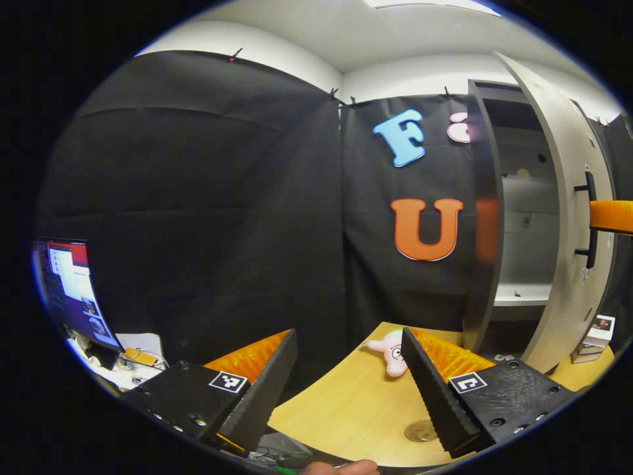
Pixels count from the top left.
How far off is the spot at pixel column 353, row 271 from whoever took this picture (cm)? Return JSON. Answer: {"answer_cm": 98.3}
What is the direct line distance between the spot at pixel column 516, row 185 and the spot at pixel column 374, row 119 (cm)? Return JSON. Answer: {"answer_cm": 78.4}
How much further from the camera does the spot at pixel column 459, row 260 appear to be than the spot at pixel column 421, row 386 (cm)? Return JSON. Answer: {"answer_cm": 60.9}
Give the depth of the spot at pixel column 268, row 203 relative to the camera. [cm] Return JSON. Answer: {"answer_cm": 75.5}
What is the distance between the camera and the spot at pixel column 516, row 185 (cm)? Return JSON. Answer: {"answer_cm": 42.2}
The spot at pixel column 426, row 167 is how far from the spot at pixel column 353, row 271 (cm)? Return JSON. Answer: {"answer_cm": 64.4}
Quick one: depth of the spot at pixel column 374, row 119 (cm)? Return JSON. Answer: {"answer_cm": 91.1}
